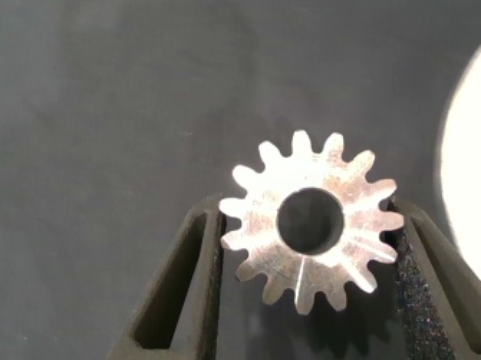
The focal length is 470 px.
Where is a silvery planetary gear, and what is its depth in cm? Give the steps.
Pixel: (312, 191)
Edges: (241, 224), (401, 217)
Span in the image = √((401 - 241)² + (224 - 217)²) = 160 px
Real span ≈ 3.7 cm
Distance = focal length · real span / span in the image = 470 · 3.7 / 160 = 10.9 cm
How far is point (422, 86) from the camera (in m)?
0.154
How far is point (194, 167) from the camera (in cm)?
15.4
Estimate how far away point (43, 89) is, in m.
0.157
